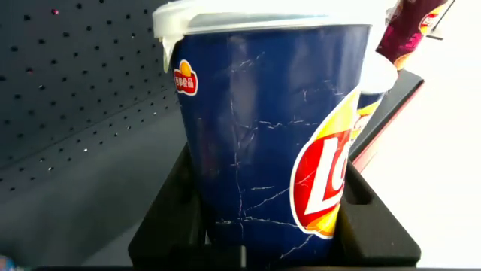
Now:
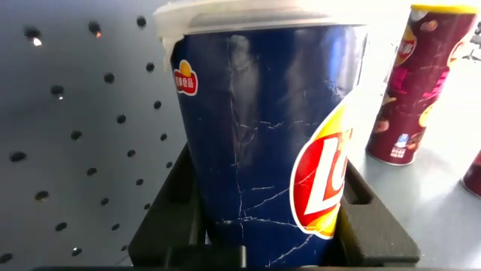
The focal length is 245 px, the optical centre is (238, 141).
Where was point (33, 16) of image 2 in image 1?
out of view
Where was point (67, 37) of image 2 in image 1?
out of view
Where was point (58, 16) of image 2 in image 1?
out of view
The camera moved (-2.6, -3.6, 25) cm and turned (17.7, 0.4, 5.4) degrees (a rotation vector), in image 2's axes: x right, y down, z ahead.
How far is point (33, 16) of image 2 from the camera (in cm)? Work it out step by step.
In image 1: out of view, so can't triangulate
Depth by eye ≈ 11.8 cm
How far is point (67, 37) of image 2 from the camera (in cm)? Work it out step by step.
In image 1: out of view, so can't triangulate
Depth by eye ≈ 12.6 cm
